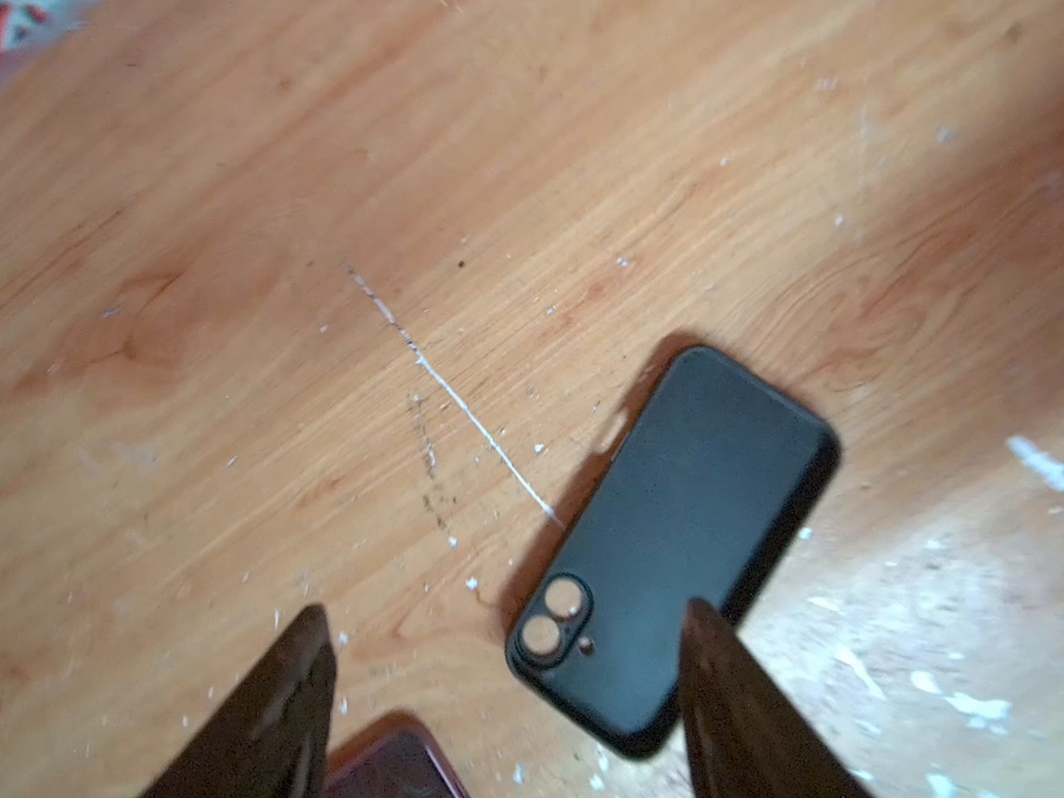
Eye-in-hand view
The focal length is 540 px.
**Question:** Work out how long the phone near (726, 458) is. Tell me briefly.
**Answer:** Somewhere around 154 millimetres.

